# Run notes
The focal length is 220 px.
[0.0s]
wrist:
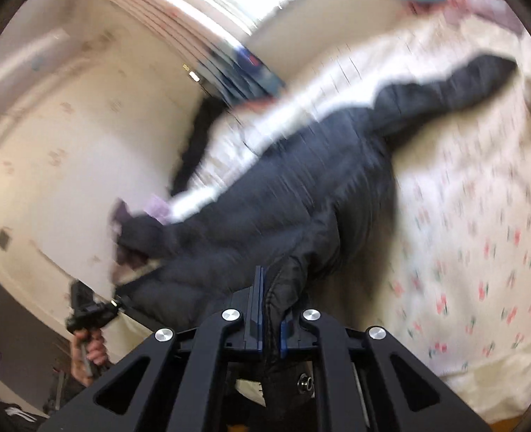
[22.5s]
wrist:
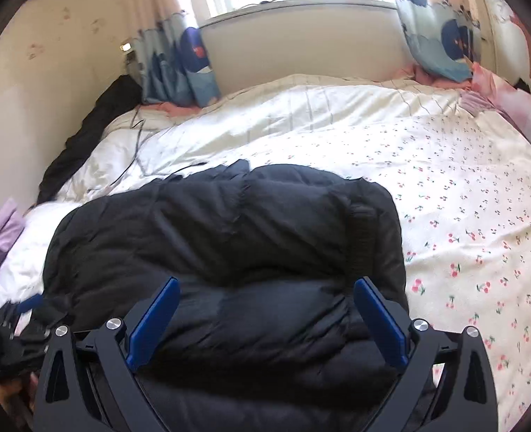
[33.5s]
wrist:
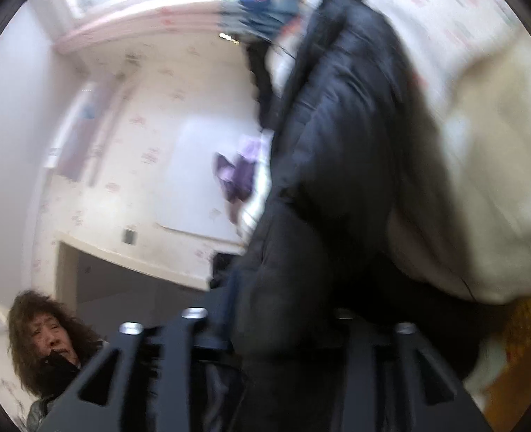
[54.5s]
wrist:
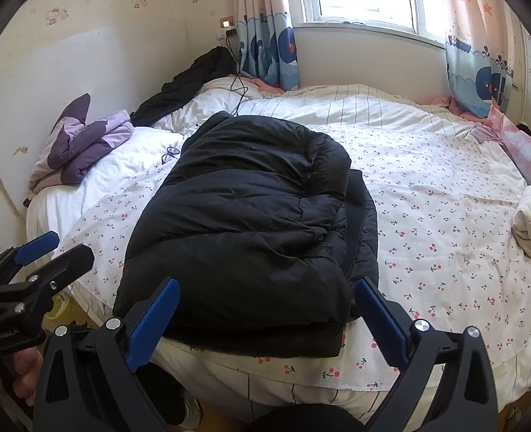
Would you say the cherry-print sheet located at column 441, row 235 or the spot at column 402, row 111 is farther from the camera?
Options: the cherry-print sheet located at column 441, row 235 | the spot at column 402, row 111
the spot at column 402, row 111
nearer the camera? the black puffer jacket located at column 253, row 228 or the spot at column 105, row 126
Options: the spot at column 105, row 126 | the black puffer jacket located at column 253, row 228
the black puffer jacket located at column 253, row 228
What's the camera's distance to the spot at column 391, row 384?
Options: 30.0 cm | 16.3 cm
16.3 cm
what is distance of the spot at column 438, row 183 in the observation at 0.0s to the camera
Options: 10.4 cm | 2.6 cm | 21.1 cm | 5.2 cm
21.1 cm
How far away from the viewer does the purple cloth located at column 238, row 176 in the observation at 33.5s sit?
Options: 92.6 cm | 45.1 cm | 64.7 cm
92.6 cm
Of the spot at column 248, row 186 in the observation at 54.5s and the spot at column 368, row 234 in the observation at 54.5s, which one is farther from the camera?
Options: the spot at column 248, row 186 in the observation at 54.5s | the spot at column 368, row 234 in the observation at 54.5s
the spot at column 368, row 234 in the observation at 54.5s
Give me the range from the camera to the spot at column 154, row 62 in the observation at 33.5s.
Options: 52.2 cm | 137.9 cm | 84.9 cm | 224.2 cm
137.9 cm
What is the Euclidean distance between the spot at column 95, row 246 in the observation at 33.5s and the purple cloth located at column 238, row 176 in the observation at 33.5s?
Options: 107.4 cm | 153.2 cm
107.4 cm
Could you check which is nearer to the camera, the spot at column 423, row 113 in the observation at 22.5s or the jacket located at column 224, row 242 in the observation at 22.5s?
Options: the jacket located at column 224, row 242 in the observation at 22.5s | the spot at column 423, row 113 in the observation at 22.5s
the jacket located at column 224, row 242 in the observation at 22.5s
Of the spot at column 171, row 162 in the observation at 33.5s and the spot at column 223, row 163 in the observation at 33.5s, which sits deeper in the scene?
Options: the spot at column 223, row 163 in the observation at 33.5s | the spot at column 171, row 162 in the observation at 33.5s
the spot at column 171, row 162 in the observation at 33.5s
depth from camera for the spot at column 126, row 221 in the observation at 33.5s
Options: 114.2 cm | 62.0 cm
114.2 cm
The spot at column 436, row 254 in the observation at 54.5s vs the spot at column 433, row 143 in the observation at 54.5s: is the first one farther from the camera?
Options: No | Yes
No
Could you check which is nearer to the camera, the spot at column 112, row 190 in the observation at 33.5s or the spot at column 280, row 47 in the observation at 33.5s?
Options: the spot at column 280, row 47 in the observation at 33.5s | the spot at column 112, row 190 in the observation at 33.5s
the spot at column 280, row 47 in the observation at 33.5s
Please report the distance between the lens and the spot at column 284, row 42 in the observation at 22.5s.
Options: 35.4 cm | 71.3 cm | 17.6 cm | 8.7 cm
71.3 cm
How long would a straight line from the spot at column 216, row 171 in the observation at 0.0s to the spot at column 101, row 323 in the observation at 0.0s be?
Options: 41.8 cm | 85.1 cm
85.1 cm
